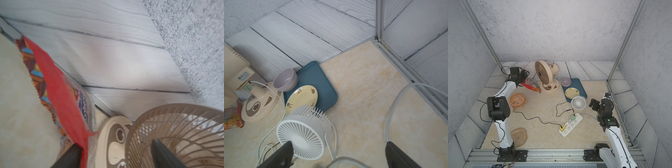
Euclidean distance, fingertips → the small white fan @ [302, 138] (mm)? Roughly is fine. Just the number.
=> 162
